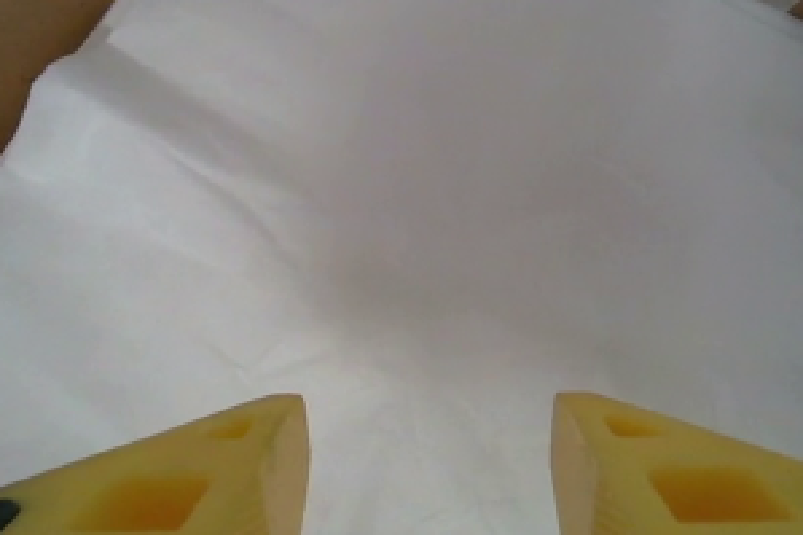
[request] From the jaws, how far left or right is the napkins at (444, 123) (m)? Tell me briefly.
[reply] Should be 0.004 metres to the right.
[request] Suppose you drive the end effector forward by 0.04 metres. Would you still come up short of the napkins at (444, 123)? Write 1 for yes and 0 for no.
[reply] 1
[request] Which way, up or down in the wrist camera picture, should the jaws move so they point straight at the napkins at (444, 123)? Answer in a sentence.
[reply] Camera frame says up.
